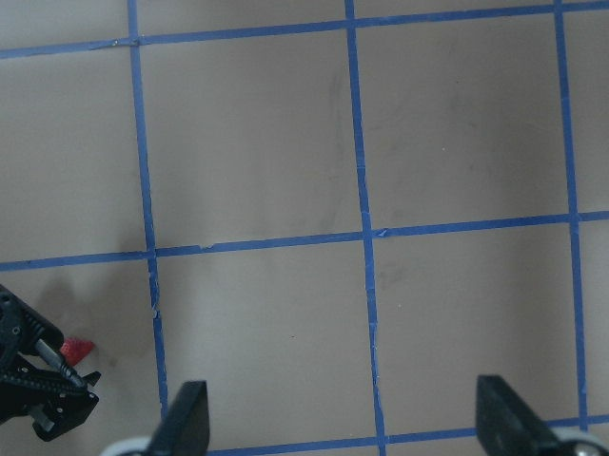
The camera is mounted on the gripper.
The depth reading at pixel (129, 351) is 494 millimetres.
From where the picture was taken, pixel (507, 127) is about 491 millimetres away.
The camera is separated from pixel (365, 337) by 498 millimetres.
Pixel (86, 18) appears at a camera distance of 479 millimetres.
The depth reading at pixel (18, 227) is 487 millimetres.
